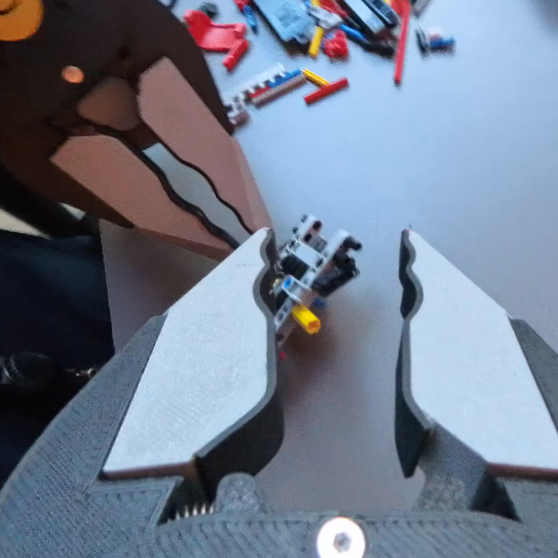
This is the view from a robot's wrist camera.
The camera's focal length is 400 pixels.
Which of the spot at column 109, row 57 and the spot at column 537, row 75 is at the greater distance from the camera?
the spot at column 537, row 75
How far is the spot at column 311, row 287 from where the picture was taken?
183 millimeters
Along the viewing direction, how far away is the spot at column 443, row 388?
72 millimeters
Tell me the distance between the camera and the spot at column 442, row 324.
87 millimeters
How far away from the viewer does the spot at column 331, row 146 sit?
245 millimeters
Estimate the true distance between the spot at column 109, row 57 and the spot at column 372, row 96.
151 millimeters
Depth of the spot at column 372, row 96 from the viewer?
245 millimeters
